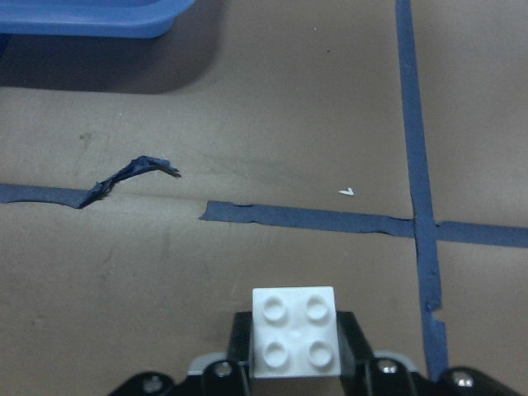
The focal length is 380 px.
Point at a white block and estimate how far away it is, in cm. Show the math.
Position in the image: (295, 344)
Endpoints: (294, 288), (297, 376)
Size in the image = √((297 − 294)² + (376 − 288)²) = 88 px
Actual size ≈ 3.2 cm
Distance from the camera = focal length × actual size / size in the image = 380 × 3.2 / 88 = 13.8 cm
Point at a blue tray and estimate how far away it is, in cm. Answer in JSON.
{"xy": [109, 18], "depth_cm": 18.7}
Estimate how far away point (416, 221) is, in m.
0.183
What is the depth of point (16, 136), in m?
0.199
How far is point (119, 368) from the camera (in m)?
0.155
